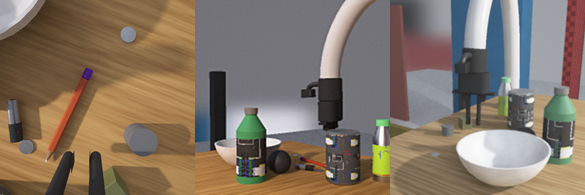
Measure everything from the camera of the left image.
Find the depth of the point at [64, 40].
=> 17.1 centimetres
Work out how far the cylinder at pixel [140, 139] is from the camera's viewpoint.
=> 15.6 centimetres
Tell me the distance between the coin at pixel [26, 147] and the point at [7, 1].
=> 17.7 centimetres
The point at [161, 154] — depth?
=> 18.5 centimetres
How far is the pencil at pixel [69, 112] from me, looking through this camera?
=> 16.6 centimetres
